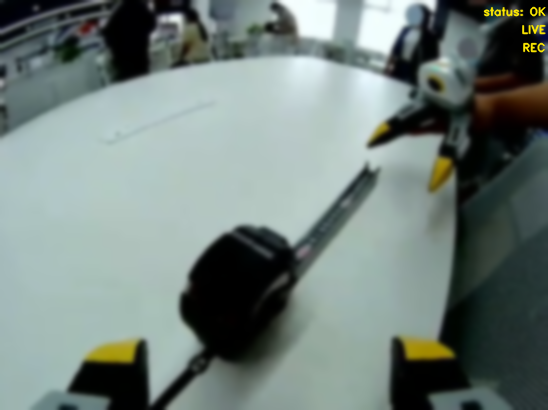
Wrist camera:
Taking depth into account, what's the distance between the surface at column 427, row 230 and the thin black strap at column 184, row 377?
~32.4 centimeters.
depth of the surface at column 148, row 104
~59.2 centimeters.
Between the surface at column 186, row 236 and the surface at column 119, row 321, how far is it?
~11.4 centimeters.
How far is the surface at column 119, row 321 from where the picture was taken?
~17.6 centimeters.
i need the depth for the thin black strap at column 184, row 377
~15.0 centimeters.
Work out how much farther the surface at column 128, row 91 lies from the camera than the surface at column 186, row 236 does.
~45.6 centimeters.
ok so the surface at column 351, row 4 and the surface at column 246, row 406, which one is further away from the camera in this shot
The surface at column 351, row 4.
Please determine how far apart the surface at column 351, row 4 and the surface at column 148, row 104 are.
~567.6 centimeters.
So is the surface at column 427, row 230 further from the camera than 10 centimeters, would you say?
Yes.
